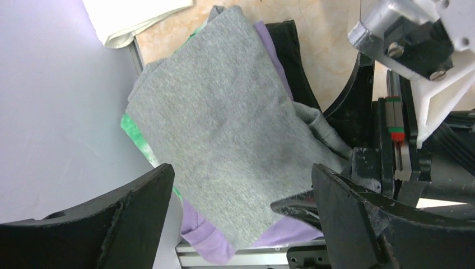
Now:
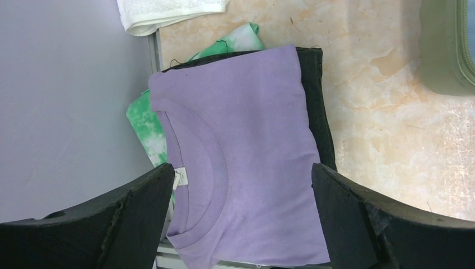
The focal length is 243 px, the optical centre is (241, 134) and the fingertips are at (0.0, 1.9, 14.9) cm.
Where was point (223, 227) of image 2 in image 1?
[231, 218]
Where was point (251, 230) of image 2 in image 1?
[258, 215]
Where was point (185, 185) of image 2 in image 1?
[189, 183]
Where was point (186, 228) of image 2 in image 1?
[197, 224]
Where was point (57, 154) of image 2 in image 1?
[60, 175]
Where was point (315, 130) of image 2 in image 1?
[302, 102]
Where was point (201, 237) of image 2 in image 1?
[213, 230]
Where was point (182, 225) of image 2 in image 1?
[193, 221]
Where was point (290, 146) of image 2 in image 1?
[279, 127]
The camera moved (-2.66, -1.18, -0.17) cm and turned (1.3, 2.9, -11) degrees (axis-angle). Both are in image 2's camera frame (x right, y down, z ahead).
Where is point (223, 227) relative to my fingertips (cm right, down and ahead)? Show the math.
In image 1: (231, 218)
Lens distortion: small
With the camera's turn undone = (231, 218) rotated by (-1.3, -2.9, 11) degrees = (202, 220)
Shift in x = 202 - 223 = -21 px
Pixels from centre = 202 - 241 = -39 px
Depth = (focal length * move right - pixels from centre * move ahead) / shift = (243 * (-2.66) - (-39) * (-0.17)) / (-21) = (-646.38 - 6.63) / (-21) = -653.01 / (-21) = 31.1 cm
Right of the camera = (x - centre x) * depth / focal length = (223 - 241) * 31.1 / 243 = -2.3 cm
Down from the camera = (y - centre y) * depth / focal length = (227 - 134) * 31.1 / 243 = 11.9 cm
Offset = (right, down, depth) - fingertips = (-2.3, 11.9, 31.1) - (0.0, 1.9, 14.9) = (-2.3, 10.0, 16.2) cm
Is that point where the fingertips would close? no
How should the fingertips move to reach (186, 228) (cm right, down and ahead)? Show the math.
In image 1: (197, 224)
Lens distortion: small
With the camera's turn undone = (197, 224) rotated by (-1.3, -2.9, 11) degrees = (166, 220)
Shift in x = 166 - 186 = -20 px
Pixels from centre = 166 - 241 = -75 px
Depth = (focal length * move right - pixels from centre * move ahead) / shift = (243 * (-2.66) - (-75) * (-0.17)) / (-20) = (-646.38 - 12.75) / (-20) = -659.13 / (-20) = 33.0 cm
Right of the camera ≈ -7.6 cm
Down from the camera ≈ 12.9 cm
Offset = (right, down, depth) - fingertips = (-7.6, 12.9, 33.0) - (0.0, 1.9, 14.9) = (-7.6, 11.0, 18.1) cm
Is that point where the fingertips would close? no
